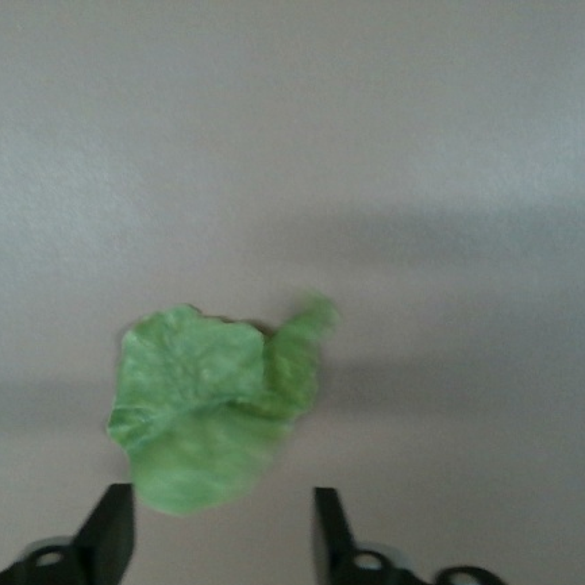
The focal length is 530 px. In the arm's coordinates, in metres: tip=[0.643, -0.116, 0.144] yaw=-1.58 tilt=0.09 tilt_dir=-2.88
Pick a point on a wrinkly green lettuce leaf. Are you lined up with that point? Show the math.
Wrinkly green lettuce leaf: at (211, 407)
Going straight down, the gripper lands at: (231, 399)
Offset right in the image ~ -0.012 m
Offset up in the image ~ -0.005 m
Image right, in the arm's axes = (cos(yaw), sin(yaw)) = (cos(-1.58), sin(-1.58)) = (-0.009, -1.000)
Image up, in the arm's axes = (-sin(yaw), cos(yaw)) = (1.000, -0.009)
Move = offset right * image right + offset up * image up = -0.012 * (-0.009, -1.000) + (-0.005) * (1.000, -0.009) = (-0.005, 0.012) m
Target = tip + move = (0.643, -0.116) + (-0.005, 0.012) = (0.638, -0.104) m
Length of the move = sqrt((-0.005)**2 + 0.012**2) = 0.013 m
Lined up (within 0.02 m)? 0.013 < 0.02, so yes
